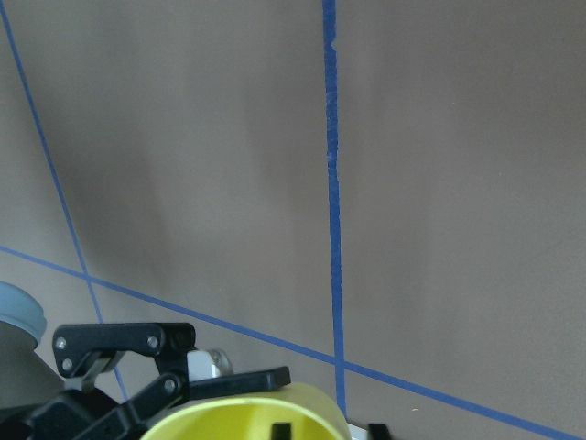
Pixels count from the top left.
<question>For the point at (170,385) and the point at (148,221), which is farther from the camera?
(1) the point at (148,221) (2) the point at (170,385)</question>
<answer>(1)</answer>
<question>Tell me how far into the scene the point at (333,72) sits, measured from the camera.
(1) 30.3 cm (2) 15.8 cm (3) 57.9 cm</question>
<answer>(1)</answer>
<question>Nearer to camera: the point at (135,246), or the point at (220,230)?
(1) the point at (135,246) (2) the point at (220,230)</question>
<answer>(2)</answer>
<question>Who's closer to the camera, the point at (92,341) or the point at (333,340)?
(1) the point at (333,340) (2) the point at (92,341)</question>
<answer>(2)</answer>
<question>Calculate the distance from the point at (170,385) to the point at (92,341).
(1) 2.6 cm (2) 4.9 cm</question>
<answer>(2)</answer>
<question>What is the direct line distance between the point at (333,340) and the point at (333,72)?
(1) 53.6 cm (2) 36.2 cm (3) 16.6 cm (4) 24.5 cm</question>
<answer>(4)</answer>
